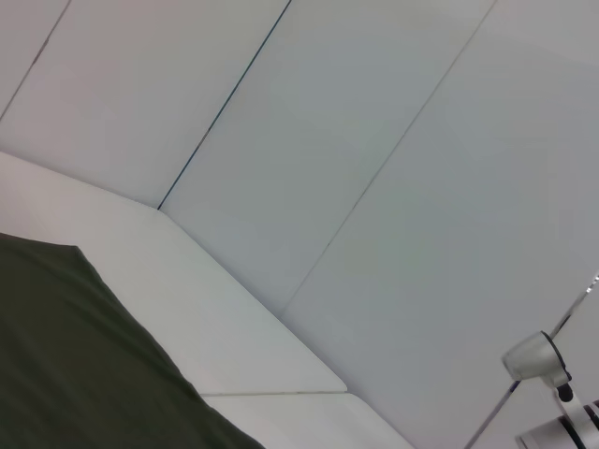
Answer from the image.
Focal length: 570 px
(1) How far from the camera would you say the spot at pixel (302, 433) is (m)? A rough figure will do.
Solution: Depth: 0.66 m.
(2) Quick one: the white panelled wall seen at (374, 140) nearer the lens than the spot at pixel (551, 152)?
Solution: No.
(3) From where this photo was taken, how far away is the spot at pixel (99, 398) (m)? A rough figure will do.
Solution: Around 0.48 m.
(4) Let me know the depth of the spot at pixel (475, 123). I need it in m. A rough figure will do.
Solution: Depth: 0.92 m.
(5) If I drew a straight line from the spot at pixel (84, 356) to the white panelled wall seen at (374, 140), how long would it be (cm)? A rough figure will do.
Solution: It comes to 64 cm.
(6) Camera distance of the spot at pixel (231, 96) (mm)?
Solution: I'd estimate 1172 mm.
